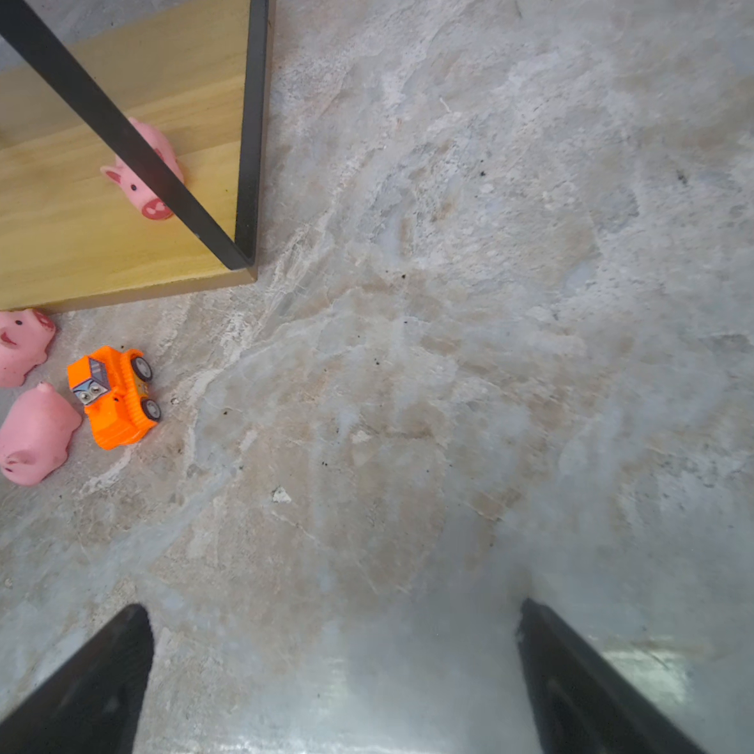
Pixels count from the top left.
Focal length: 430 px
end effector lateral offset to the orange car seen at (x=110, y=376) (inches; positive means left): 4.1
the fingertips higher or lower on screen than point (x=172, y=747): higher
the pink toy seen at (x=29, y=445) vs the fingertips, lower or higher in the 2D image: higher
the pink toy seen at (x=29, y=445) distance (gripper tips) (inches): 7.4
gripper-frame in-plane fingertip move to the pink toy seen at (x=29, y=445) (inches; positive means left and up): [5.8, -1.3]
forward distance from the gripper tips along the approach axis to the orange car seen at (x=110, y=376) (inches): 4.9
